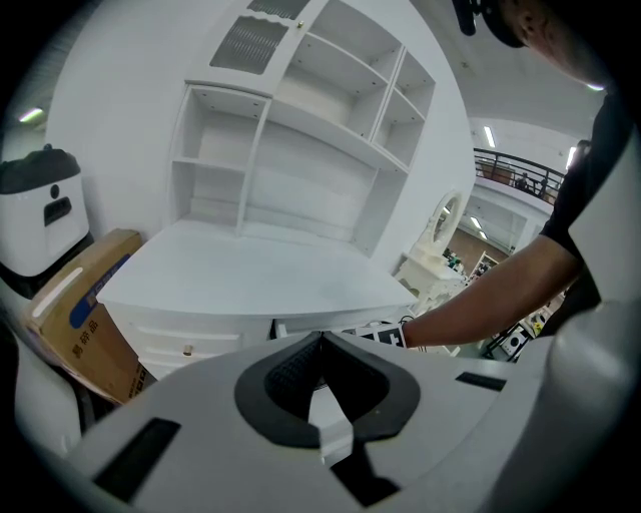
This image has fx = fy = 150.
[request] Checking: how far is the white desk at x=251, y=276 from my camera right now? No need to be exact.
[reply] 38cm
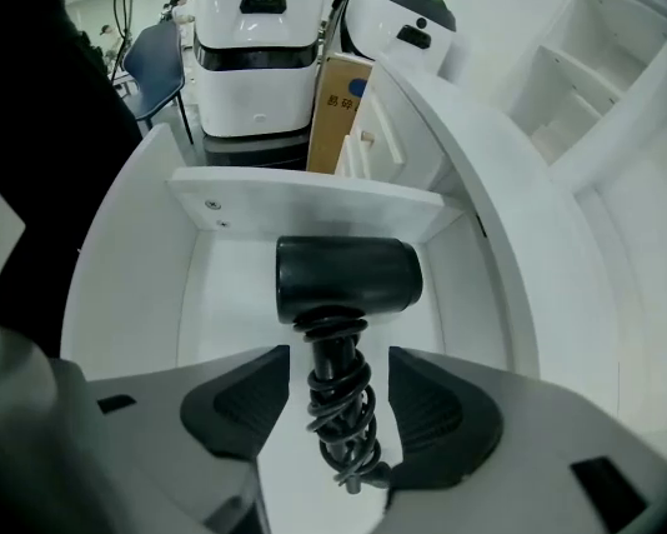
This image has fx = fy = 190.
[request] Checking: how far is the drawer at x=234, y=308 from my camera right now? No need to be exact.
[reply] 17cm
